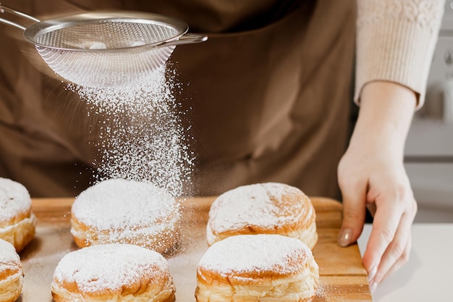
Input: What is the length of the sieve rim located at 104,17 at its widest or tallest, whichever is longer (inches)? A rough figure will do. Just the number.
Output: 5
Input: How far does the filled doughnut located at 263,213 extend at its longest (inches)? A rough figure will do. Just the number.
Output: 4
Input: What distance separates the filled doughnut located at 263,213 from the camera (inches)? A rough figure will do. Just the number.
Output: 30
